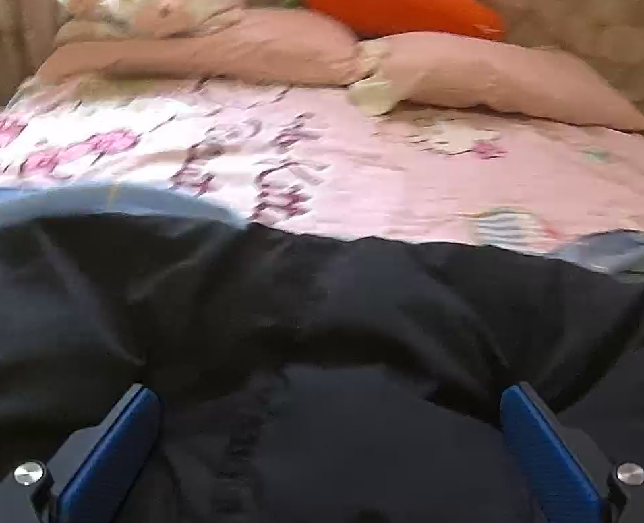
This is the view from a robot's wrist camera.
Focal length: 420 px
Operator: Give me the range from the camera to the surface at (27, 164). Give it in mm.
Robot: 414 millimetres
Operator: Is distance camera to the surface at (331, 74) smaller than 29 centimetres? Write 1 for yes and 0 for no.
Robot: 0
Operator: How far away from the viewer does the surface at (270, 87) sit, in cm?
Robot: 66.1 centimetres
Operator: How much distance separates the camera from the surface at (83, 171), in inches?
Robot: 15.5 inches
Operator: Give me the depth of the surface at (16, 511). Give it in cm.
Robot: 5.1 centimetres
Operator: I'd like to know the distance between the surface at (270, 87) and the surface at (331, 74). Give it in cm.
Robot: 10.9 centimetres
